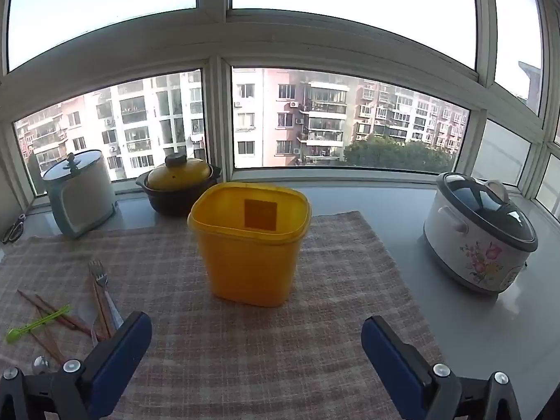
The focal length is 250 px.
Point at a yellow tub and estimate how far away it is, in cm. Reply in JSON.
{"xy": [252, 242], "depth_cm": 27.3}
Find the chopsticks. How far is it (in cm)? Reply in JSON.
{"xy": [48, 308], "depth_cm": 33.2}
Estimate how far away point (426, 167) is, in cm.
73.2
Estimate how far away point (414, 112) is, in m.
0.601
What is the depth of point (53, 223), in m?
0.547
